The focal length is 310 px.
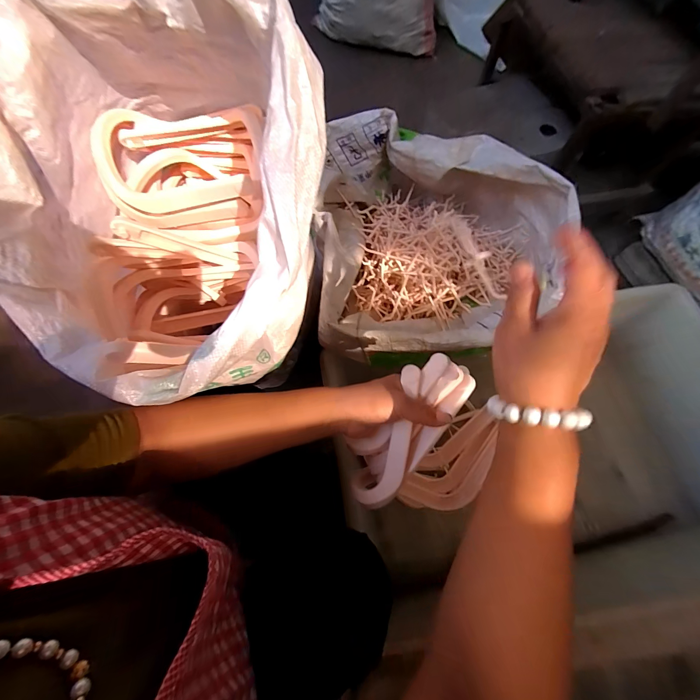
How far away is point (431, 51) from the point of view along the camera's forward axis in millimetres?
1434

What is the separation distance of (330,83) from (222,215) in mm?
1968

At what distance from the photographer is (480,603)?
20.8 centimetres

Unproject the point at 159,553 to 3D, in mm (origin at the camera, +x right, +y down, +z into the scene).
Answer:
(-144, 154, 231)

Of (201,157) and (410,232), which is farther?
(410,232)

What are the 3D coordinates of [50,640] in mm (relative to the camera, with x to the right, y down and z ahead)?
(-152, 148, 155)

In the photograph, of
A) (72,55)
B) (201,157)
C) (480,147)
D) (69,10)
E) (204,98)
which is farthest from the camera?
(480,147)

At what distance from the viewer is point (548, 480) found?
19.2 centimetres

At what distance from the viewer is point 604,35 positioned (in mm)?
772

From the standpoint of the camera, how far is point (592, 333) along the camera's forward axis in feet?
0.66

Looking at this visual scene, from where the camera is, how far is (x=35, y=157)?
317mm

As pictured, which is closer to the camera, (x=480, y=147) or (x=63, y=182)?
(x=63, y=182)

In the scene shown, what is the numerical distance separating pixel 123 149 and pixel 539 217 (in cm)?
80.9

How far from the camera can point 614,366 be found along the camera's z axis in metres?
0.88

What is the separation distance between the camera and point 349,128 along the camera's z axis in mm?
808

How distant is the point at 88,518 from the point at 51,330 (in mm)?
162

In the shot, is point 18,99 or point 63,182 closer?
point 18,99

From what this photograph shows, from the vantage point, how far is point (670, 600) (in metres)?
0.48

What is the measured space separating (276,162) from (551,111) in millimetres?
1196

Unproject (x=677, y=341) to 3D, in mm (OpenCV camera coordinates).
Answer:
(841, -23, 782)

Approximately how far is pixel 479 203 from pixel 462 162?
0.23 m

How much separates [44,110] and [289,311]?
0.32 metres

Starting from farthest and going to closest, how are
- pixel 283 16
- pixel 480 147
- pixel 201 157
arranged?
pixel 480 147
pixel 201 157
pixel 283 16
